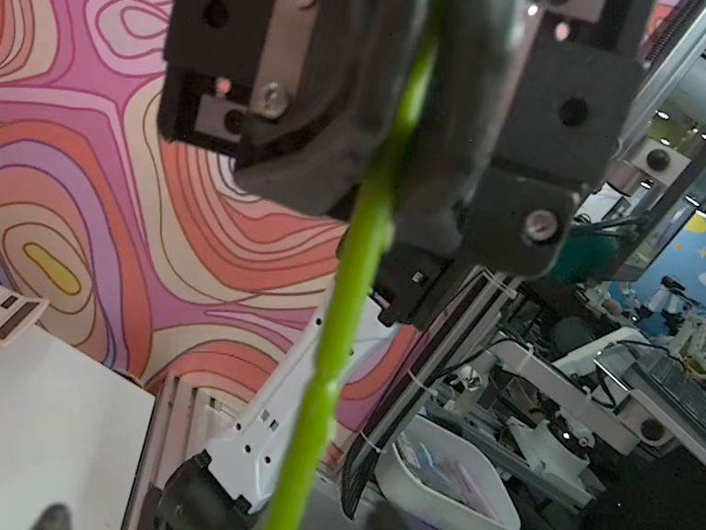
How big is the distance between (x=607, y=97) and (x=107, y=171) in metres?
0.705

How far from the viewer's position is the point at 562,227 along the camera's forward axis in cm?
14.5

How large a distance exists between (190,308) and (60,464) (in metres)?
0.268

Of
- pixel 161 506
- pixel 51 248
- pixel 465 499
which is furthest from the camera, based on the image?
pixel 465 499

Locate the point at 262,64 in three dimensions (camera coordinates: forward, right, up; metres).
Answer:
(0.125, -0.019, 0.040)

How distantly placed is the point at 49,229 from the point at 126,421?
256 millimetres

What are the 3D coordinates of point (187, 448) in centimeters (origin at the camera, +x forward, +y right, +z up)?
(76.8, -21.2, -21.2)

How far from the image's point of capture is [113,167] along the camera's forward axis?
738 mm

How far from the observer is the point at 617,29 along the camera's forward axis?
0.473 feet

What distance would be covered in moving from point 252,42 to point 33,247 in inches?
29.60

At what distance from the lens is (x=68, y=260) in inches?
30.56

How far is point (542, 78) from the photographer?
143mm

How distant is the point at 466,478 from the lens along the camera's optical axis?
43.92 inches

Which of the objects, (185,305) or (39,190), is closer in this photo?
(39,190)

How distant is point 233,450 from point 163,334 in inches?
14.75

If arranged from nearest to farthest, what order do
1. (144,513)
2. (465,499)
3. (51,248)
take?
(144,513) → (51,248) → (465,499)

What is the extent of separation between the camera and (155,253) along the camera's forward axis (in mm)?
790

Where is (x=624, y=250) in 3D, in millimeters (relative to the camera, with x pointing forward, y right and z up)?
(662, 248, 18)

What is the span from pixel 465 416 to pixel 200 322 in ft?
2.524

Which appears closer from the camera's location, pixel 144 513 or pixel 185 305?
pixel 144 513

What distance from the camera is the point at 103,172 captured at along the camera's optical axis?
0.738 meters

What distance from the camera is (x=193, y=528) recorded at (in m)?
0.505

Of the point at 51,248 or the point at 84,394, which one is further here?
the point at 51,248
